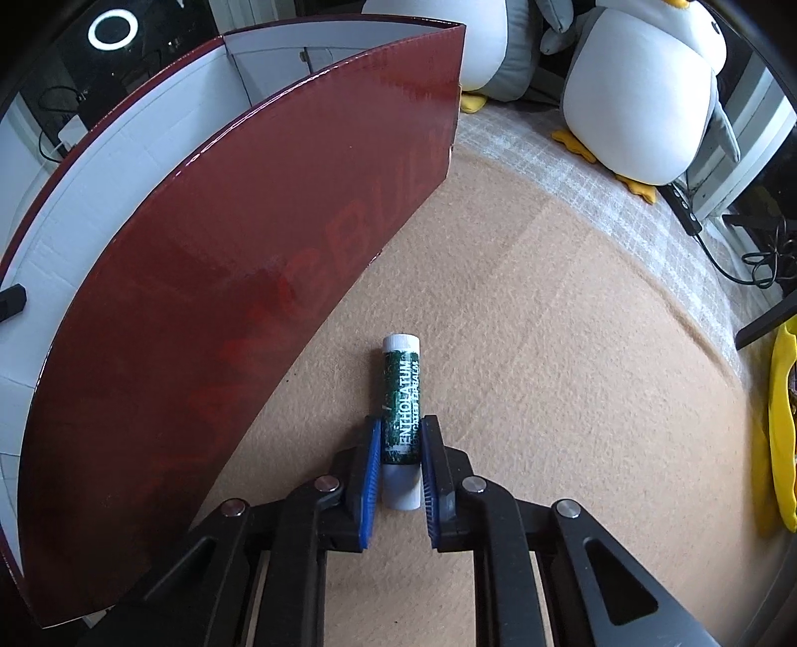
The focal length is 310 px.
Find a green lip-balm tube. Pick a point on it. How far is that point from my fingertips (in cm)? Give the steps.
Where the fingertips would meet: pixel (402, 430), depth ≈ 12.9 cm
Green lip-balm tube: pixel (402, 484), depth ≈ 10.9 cm
Ahead = object depth - fingertip depth = 10.9 - 12.9 = -2.0 cm
Right of the fingertips ≈ 0.0 cm
Down from the fingertips ≈ 1.6 cm
Total distance = √(ahead² + right² + down²) = √((-2.0)² + 0.0² + 1.6²) = 2.6 cm
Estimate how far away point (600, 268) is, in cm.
15.2
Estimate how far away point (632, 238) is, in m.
0.163
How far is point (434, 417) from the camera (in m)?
0.116
